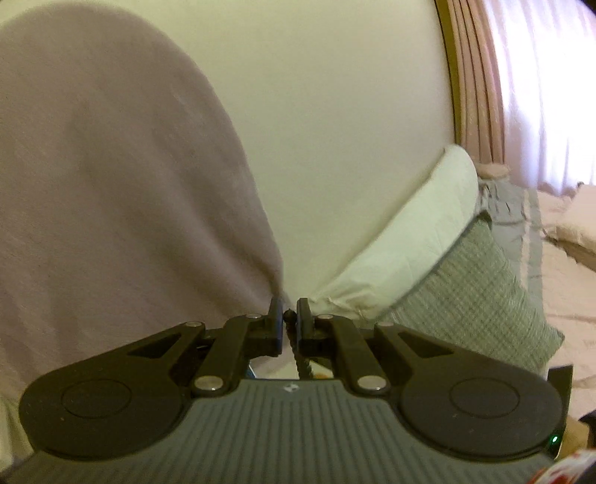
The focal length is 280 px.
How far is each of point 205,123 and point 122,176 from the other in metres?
0.108

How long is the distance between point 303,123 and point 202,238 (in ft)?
0.941

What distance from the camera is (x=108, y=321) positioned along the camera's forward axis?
223 millimetres

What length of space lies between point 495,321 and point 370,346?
46.6cm

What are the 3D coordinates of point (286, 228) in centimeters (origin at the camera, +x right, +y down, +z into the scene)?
(-0.9, -1.6, 47.3)

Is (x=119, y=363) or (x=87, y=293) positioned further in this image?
(x=87, y=293)

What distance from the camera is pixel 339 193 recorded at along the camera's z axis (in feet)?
1.939

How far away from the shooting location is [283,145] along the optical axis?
43.7cm

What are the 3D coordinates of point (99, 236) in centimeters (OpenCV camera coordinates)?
(-17.4, -0.1, 20.8)

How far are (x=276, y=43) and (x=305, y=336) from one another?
0.447m

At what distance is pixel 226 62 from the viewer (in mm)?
314

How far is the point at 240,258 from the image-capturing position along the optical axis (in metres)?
0.346

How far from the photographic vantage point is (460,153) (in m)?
1.381

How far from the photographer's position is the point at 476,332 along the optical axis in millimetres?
393

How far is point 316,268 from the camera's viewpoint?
1.843ft

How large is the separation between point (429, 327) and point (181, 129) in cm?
48.0

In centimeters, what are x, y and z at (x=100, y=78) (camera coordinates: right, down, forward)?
(-17.1, -14.2, 17.3)

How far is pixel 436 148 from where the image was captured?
1150 mm

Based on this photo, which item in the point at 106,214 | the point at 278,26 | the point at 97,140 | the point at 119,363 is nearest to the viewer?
the point at 119,363

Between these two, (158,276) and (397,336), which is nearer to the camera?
(397,336)

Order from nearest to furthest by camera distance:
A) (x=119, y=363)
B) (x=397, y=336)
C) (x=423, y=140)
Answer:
(x=119, y=363) → (x=397, y=336) → (x=423, y=140)

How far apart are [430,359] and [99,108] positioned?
0.280 m

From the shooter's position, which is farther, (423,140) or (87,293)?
(423,140)
